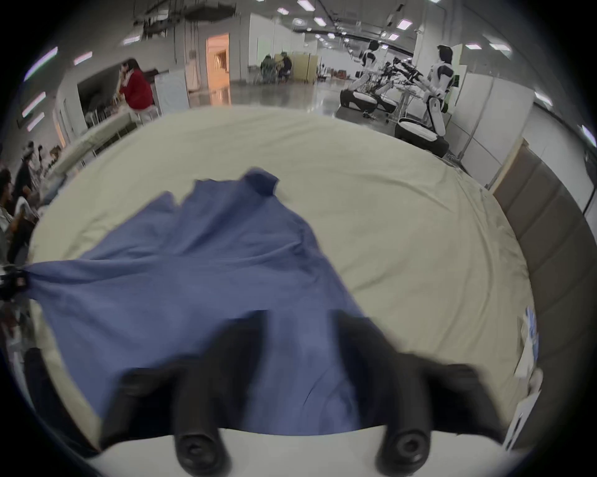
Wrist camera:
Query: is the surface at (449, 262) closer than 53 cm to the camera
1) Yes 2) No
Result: 1
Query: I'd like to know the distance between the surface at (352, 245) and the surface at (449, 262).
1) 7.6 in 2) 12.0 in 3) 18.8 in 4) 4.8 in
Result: 1
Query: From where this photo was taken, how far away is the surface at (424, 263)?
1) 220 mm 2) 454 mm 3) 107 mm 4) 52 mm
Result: 1
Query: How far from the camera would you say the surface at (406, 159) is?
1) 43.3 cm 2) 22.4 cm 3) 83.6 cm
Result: 1
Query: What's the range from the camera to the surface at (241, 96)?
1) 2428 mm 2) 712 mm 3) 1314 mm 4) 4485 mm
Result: 1
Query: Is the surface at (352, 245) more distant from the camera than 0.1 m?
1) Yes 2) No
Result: 1
